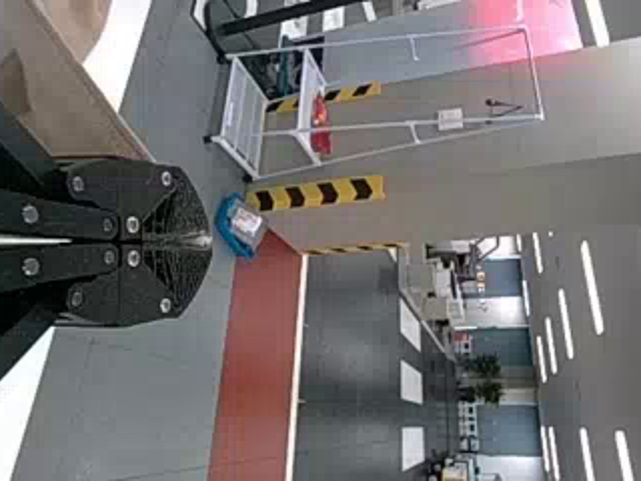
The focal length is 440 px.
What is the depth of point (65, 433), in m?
1.304
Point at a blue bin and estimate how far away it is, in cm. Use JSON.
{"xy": [225, 227], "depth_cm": 217.1}
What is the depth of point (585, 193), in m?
2.234
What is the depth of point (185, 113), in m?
2.015
